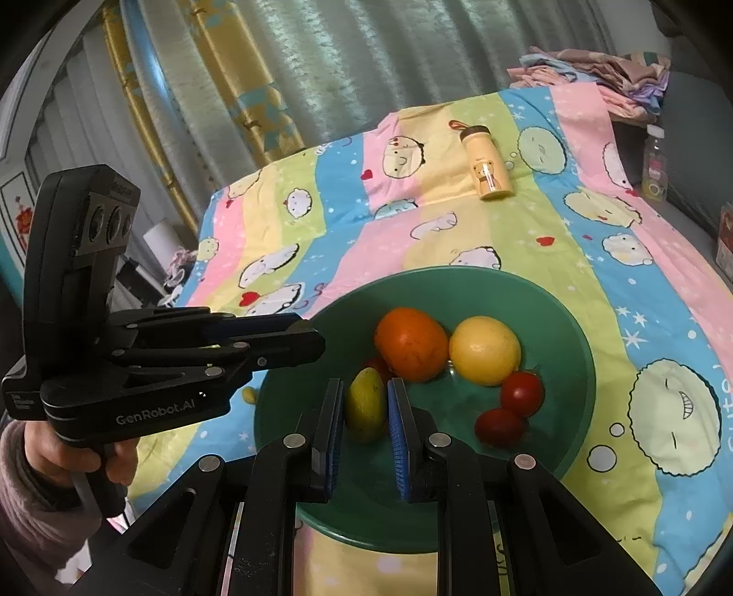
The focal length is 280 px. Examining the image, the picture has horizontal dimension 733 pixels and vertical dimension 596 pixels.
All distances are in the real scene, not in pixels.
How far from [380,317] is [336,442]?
0.556ft

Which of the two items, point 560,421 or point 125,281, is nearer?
point 560,421

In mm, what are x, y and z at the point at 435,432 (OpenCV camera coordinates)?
(24, 39, 86)

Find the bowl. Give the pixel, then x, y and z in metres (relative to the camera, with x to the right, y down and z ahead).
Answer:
(568,339), at (0.120, 0.015, 0.134)

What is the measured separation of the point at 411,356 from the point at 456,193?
457mm

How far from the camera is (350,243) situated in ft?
1.667

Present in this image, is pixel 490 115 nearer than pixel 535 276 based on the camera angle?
No

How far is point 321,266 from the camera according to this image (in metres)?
0.475

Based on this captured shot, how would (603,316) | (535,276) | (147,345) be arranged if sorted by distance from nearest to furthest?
1. (147,345)
2. (603,316)
3. (535,276)

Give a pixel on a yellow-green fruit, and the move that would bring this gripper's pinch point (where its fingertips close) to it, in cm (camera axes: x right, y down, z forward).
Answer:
[365, 406], offset (0.0, 0.1, -1.9)

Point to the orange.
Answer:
[410, 344]

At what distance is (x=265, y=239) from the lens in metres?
0.700

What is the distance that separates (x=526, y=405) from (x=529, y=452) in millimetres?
33

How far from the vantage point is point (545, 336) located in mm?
162

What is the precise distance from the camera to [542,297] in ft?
0.527

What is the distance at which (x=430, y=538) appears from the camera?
8.5 cm

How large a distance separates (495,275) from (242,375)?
0.593 feet

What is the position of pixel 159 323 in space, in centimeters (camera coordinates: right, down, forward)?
(-11.8, 0.5, 13.2)

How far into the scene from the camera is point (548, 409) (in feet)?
0.499

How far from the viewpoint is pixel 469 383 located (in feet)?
0.697
